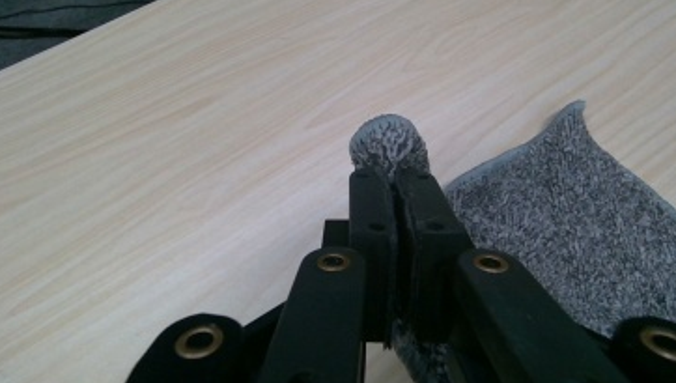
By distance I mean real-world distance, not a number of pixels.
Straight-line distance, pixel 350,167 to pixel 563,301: 4.9 in.
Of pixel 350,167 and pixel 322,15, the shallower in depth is pixel 350,167.
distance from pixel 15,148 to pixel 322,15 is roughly 8.5 in
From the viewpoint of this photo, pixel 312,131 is 9.4 in away.
